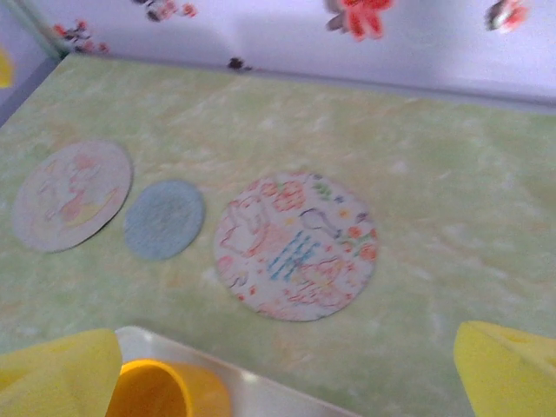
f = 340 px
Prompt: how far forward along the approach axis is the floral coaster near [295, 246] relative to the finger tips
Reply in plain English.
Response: The along-axis distance from the fingertips to the floral coaster near [295, 246] works out to 25.0 cm.

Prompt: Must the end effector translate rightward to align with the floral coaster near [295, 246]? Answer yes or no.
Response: yes

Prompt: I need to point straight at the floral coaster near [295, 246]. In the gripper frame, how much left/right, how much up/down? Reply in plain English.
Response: The in-plane displacement from the gripper axis to the floral coaster near [295, 246] amounts to 1.5 cm right and 12.0 cm down.

